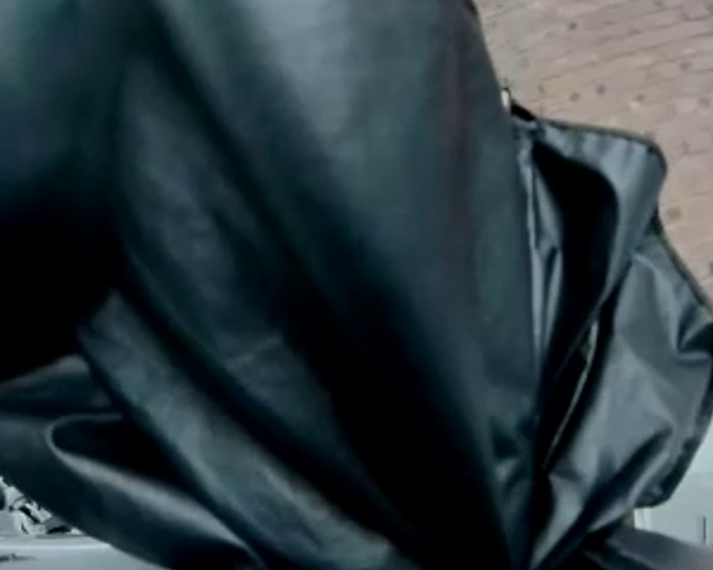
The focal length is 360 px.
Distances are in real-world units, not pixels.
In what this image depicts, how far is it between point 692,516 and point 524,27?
1.643 meters

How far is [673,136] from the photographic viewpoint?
0.742 metres

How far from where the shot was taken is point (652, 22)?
0.746 metres

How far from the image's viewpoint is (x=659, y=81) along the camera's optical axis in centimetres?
75.3

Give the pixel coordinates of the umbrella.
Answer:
[317, 267]

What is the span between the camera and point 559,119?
928 millimetres

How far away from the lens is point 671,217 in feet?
2.482

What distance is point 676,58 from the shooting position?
0.717m

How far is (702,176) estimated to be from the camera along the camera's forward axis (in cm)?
70.1

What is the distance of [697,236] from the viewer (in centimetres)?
71.5

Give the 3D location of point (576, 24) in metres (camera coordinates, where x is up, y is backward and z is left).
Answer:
(0.855, -0.882, -0.639)

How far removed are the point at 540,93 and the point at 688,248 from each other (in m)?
0.640

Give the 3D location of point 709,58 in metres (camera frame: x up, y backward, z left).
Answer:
(0.723, -0.657, -0.972)

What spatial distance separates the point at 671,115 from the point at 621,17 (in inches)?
14.39
